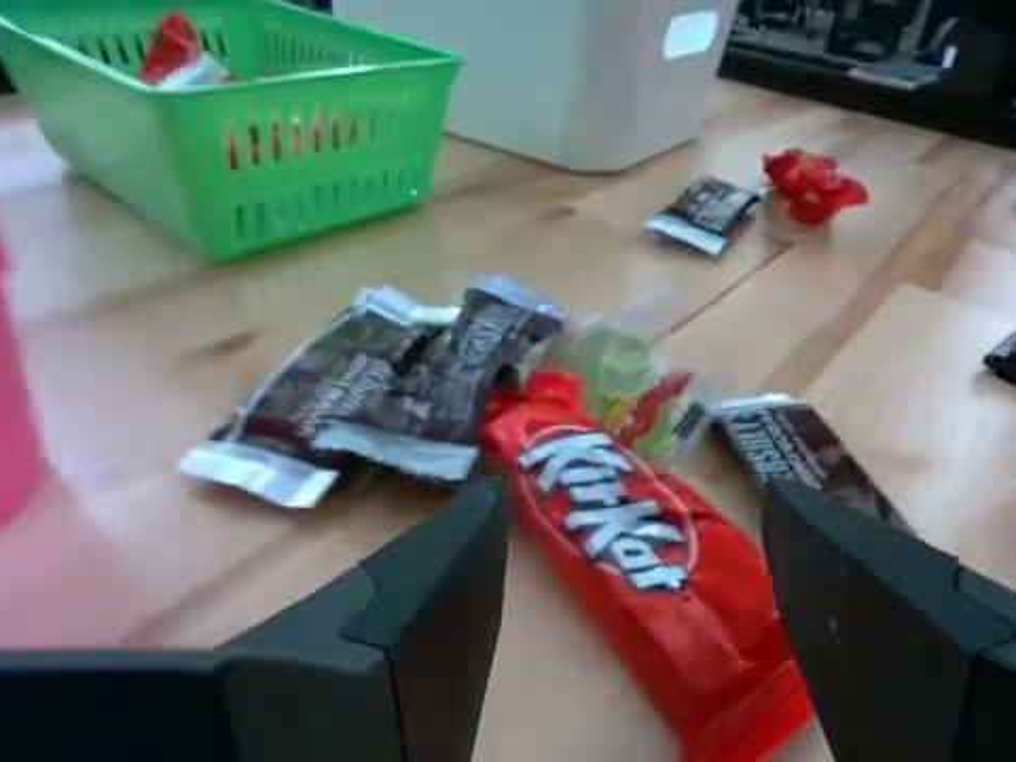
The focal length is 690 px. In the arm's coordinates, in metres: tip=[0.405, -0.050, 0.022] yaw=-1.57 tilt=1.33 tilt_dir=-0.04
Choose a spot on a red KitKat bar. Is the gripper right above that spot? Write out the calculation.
Red KitKat bar: pixel (638, 538)
Where the gripper would land: (618, 577)
Gap right in the image ≈ 0.004 m
Gap up in the image ≈ 0.008 m
Image right, in the arm's axes = (cos(yaw), sin(yaw)) = (cos(-1.57), sin(-1.57)) = (0.001, -1.000)
Image up, in the arm's axes = (-sin(yaw), cos(yaw)) = (1.000, 0.001)
Move = gap right * image right + gap up * image up = 0.004 * (0.001, -1.000) + 0.008 * (1.000, 0.001) = (0.008, -0.004) m
Goal = tip + move = (0.405, -0.050) + (0.008, -0.004) = (0.413, -0.054) m
Length of the move = sqrt(0.008^2 + (-0.004)^2) = 0.009 m
Lined up (within 0.02 m)? 0.009 < 0.02, so yes
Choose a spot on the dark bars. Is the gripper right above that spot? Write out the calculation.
Dark bars: pixel (390, 386)
Where the gripper would land: (618, 577)
Gap right in the image ≈ -0.050 m
Gap up in the image ≈ 0.052 m
Image right, in the arm's axes = (cos(yaw), sin(yaw)) = (cos(-1.57), sin(-1.57)) = (0.001, -1.000)
Image up, in the arm's axes = (-sin(yaw), cos(yaw)) = (1.000, 0.001)
Move = gap right * image right + gap up * image up = -0.050 * (0.001, -1.000) + 0.052 * (1.000, 0.001) = (0.052, 0.050) m
Goal = tip + move = (0.405, -0.050) + (0.052, 0.050) = (0.457, 0.000) m
Length of the move = sqrt(0.052^2 + 0.050^2) = 0.072 m
Lined up (within 0.02 m)? 0.072 >= 0.02, so no
